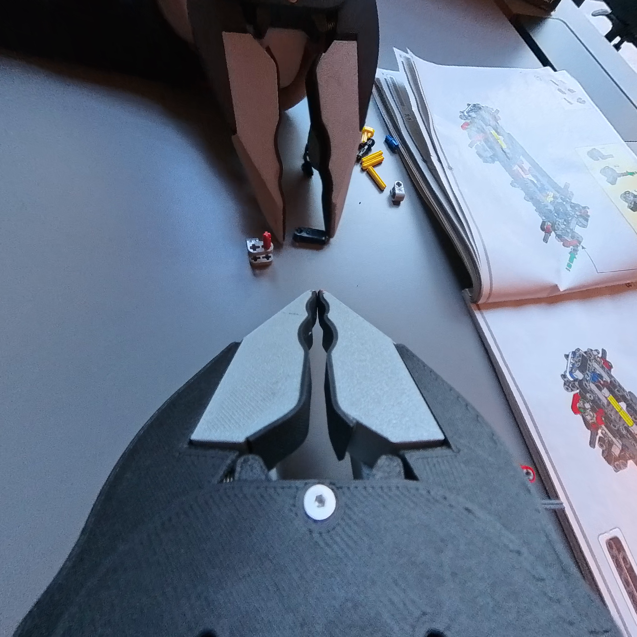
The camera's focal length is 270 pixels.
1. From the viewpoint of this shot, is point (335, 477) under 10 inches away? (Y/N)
Y.
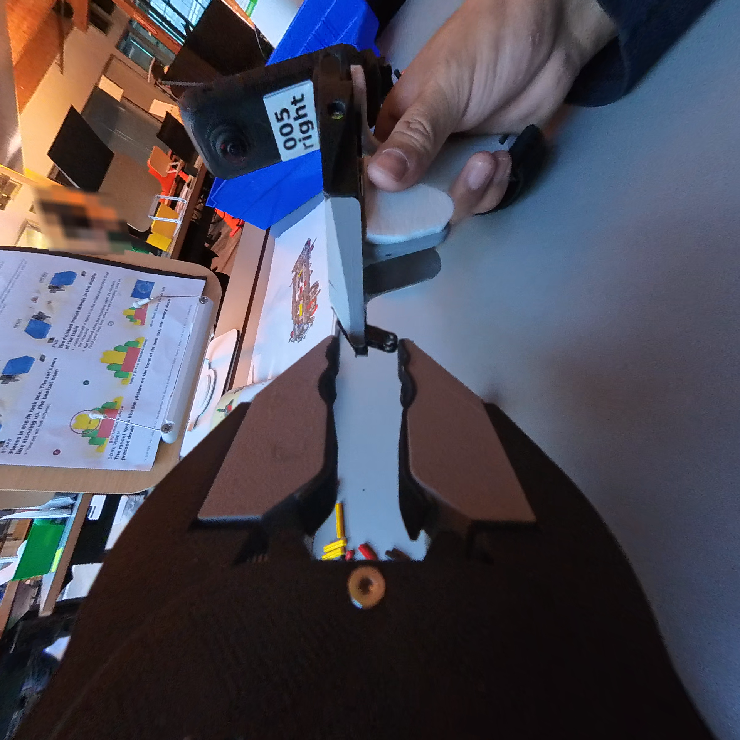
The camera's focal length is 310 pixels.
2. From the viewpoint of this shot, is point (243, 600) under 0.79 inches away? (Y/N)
N.
